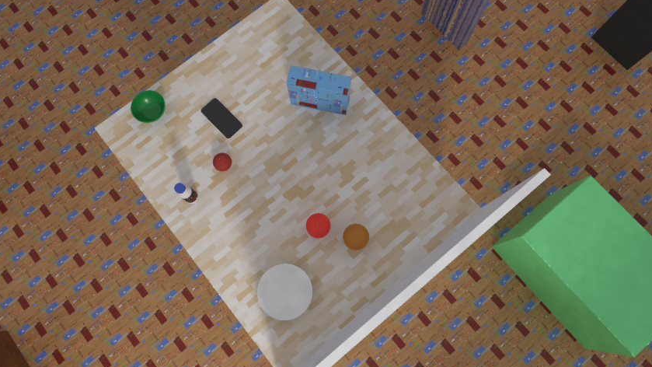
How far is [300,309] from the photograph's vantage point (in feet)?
4.620

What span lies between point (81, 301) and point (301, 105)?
1.466 m

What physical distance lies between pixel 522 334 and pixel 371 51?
154.5 cm

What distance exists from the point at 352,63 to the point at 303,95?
1048mm

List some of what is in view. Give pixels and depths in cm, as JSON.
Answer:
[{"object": "bowl", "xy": [148, 106], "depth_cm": 158.7}, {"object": "bottle", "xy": [186, 193], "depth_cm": 141.2}, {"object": "plate", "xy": [284, 291], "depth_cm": 143.3}, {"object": "box", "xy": [319, 89], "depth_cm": 142.5}]

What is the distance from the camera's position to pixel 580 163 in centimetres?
230.9

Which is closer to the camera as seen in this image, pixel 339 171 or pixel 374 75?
pixel 339 171

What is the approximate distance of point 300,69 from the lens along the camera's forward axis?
56.49 inches

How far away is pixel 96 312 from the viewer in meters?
2.171

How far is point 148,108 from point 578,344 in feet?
6.695

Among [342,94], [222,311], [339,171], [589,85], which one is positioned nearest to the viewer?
[342,94]

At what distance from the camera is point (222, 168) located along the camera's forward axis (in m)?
1.490

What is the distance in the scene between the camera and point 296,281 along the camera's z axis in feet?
4.725

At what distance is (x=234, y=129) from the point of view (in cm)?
155.8

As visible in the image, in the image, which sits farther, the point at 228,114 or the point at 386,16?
the point at 386,16

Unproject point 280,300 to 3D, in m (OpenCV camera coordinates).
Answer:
(-0.139, 0.354, 1.427)

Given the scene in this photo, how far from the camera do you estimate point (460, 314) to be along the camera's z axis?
2.147m

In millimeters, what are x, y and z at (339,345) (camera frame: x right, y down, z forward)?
(28, 342, 994)
